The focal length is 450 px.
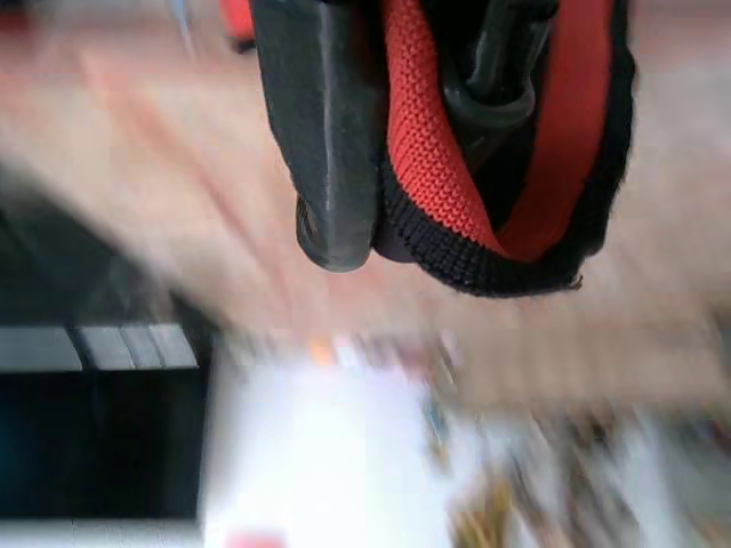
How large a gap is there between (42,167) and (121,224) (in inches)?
6.23

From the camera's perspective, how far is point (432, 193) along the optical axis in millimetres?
60

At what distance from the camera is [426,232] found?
0.061 m

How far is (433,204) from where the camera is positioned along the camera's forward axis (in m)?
0.060

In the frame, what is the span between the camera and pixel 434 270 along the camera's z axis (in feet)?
0.206

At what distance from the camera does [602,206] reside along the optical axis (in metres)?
0.078

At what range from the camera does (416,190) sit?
6.1 centimetres

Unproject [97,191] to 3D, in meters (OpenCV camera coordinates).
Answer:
(-0.488, -0.161, 0.838)

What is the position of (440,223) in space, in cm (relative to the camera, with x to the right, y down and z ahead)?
(1.0, -0.7, 6.0)

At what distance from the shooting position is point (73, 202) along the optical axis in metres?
0.860

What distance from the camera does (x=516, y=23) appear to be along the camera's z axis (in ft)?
0.209

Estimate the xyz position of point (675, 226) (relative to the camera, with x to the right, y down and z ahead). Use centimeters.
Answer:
(55.2, -9.2, 80.7)

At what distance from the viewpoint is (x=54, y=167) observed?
2.698 feet
